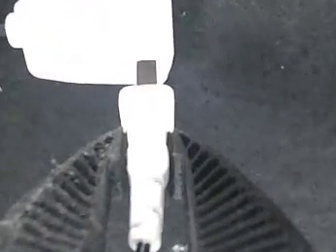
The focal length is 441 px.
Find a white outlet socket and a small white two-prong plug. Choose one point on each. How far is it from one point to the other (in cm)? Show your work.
White outlet socket: pixel (95, 32), depth: about 13.9 cm
Small white two-prong plug: pixel (147, 150), depth: about 12.1 cm
Difference across the image: about 3.9 cm
Depth difference = 13.9 - 12.1 = 1.8 cm
Total distance = sqrt(difference across the image^2 + depth difference^2) = sqrt(3.9^2 + 1.8^2) = 4.3 cm
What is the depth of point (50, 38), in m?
0.142
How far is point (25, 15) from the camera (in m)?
0.142
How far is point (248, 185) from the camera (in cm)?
10.4
